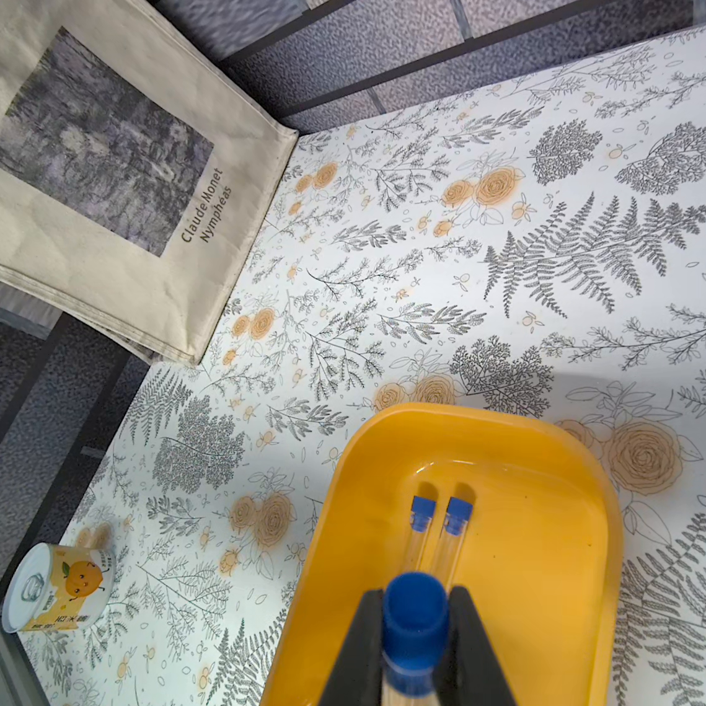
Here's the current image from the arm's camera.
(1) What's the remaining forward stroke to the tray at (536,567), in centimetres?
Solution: 10.7 centimetres
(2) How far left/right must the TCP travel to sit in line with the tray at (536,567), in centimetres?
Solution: right 7.2 centimetres
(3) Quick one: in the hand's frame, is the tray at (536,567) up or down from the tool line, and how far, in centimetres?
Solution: down 11.2 centimetres
